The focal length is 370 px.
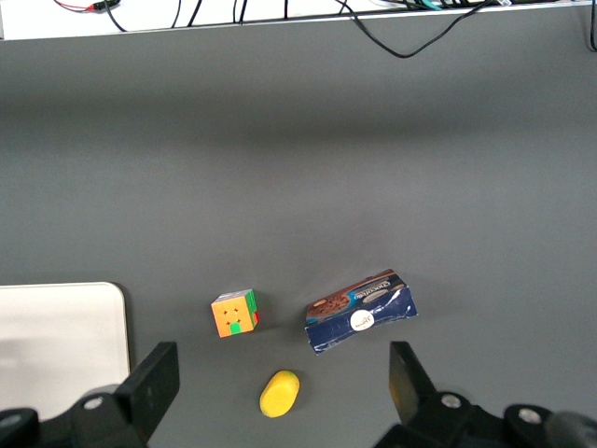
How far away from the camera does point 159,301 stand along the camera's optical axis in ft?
2.079

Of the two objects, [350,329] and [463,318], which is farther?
[463,318]

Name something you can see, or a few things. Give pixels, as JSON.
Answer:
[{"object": "tray", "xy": [56, 336]}]

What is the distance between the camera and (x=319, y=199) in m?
0.618

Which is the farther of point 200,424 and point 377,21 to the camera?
point 200,424

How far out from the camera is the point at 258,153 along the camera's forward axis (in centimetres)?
61.4

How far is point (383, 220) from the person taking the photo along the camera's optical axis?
61.6 cm

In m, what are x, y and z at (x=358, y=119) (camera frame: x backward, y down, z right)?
(-0.608, -0.168, 0.089)

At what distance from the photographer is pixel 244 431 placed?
645 mm

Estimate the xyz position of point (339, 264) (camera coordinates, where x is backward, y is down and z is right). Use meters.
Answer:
(-0.623, 0.073, 0.058)

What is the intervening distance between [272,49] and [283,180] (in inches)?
8.37

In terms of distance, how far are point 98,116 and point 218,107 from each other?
0.201m

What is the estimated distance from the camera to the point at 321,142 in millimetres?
612

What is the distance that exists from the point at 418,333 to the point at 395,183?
0.257m

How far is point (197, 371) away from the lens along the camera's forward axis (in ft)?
2.101

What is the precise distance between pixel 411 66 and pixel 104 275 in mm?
620

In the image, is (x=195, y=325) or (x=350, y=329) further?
(x=195, y=325)

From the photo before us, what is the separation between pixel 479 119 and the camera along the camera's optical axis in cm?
60.4
